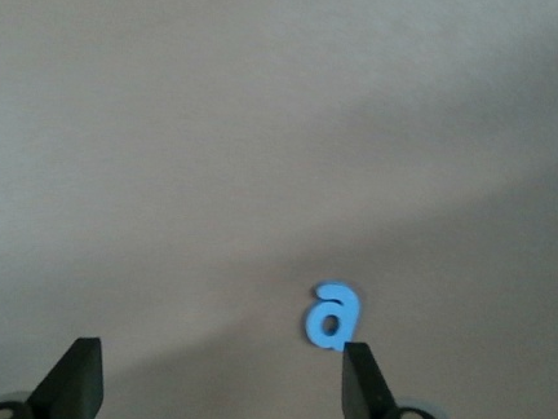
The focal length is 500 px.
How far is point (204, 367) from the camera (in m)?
0.257
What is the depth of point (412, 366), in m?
0.263
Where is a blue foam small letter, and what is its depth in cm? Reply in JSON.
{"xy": [336, 301], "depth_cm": 25.2}
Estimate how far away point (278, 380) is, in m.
0.260
